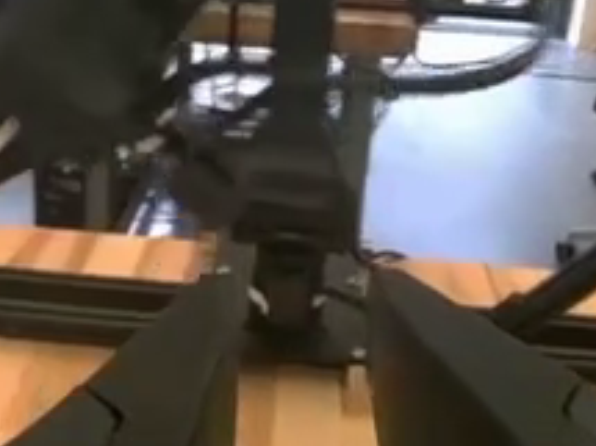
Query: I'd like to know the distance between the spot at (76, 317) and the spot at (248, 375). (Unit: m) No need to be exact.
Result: 0.14 m.
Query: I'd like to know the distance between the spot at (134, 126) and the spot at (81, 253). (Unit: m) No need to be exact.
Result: 0.52 m.
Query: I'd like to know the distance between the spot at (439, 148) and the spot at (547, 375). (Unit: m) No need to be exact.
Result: 3.36 m.
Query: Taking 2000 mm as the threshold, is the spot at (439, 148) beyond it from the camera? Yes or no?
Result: Yes.
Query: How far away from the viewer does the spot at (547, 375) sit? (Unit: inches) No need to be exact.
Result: 3 in.
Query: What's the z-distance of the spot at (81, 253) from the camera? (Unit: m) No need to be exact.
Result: 0.79 m.
